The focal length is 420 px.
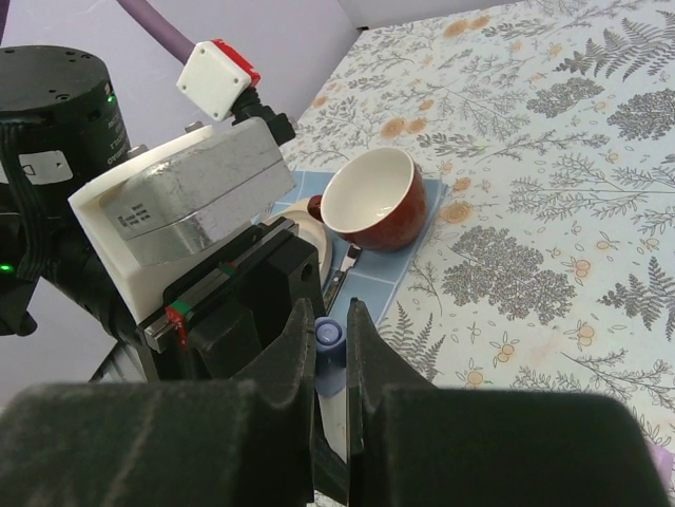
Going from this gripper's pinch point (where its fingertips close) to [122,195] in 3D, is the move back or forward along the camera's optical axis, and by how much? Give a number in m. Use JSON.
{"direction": "back", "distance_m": 0.043}

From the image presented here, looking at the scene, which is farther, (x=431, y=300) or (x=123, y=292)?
(x=431, y=300)

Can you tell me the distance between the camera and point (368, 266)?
48.2 centimetres

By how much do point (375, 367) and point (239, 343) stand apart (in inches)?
2.82

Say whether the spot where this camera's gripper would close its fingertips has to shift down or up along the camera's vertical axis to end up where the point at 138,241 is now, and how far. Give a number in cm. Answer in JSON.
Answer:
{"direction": "up", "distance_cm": 2.4}

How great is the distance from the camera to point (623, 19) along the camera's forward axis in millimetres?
463

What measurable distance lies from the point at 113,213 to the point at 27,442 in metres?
0.094

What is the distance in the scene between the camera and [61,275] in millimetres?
192

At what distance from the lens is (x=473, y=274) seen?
404mm

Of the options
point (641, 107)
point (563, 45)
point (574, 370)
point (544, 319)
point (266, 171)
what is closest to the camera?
point (266, 171)

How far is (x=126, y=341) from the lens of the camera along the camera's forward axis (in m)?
0.188

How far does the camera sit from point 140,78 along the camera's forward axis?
24.44 inches

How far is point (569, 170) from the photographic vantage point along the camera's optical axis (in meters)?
0.403

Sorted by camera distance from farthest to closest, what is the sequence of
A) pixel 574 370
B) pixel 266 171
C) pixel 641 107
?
pixel 641 107
pixel 574 370
pixel 266 171

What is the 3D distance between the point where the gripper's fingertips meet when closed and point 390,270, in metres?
0.317

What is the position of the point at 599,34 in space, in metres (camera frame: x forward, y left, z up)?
(0.471, -0.301, 0.257)

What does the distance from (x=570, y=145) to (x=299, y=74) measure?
0.541 m

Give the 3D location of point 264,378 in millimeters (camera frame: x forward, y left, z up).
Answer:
(81, 14, -24)

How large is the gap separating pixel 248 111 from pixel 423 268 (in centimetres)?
33.6

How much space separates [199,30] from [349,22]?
32.4cm

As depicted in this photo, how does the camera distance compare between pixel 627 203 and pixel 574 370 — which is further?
pixel 627 203

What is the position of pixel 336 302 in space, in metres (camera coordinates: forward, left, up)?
(0.480, 0.001, -0.051)

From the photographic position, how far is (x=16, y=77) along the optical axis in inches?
5.79

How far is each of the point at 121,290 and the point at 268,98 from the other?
705 mm

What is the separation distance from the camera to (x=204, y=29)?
26.03 inches

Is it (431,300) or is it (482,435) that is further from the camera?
(431,300)

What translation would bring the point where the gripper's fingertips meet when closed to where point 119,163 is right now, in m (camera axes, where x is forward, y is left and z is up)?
(0.019, 0.088, 0.058)
